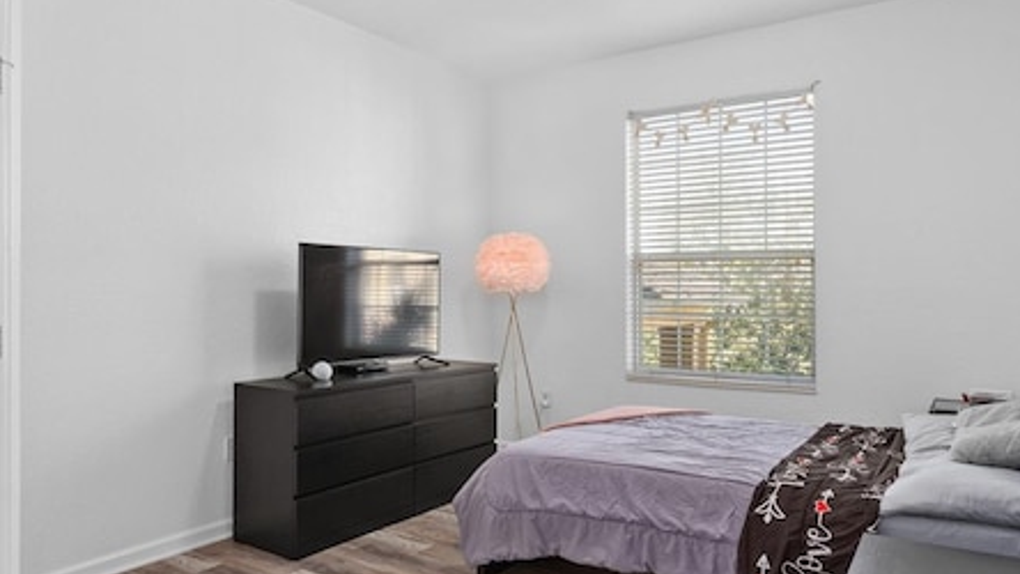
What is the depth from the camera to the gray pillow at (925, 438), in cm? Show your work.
Opposite edges: (902, 430), (954, 430)
Actual size across the view ≈ 20.5 cm
Size in the image = 954 - 902 = 52 px
Focal length ≈ 780 px
Depth = focal length · actual size / size in the image = 780 · 20.5 / 52 = 307.5 cm
